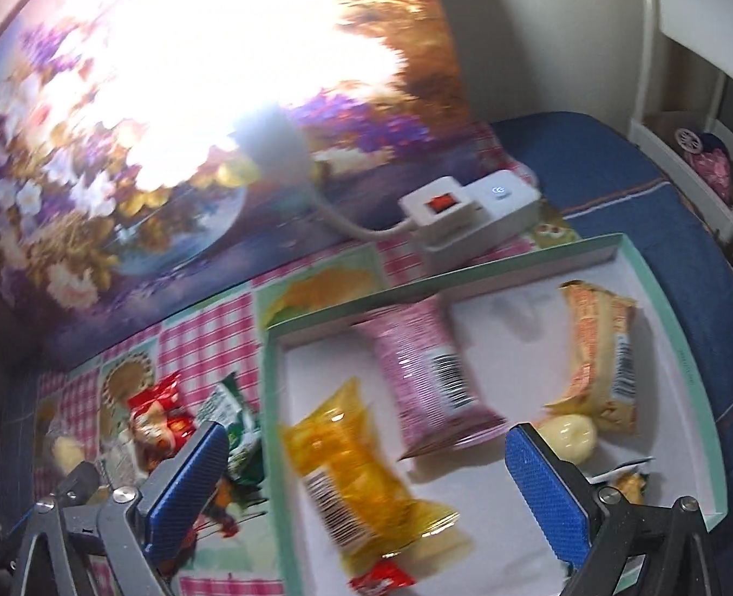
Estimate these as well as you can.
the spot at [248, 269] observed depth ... 30.4 cm.
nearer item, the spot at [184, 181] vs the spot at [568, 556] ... The spot at [568, 556].
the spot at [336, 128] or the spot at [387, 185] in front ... The spot at [336, 128].
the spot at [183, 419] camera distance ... 23.0 cm.
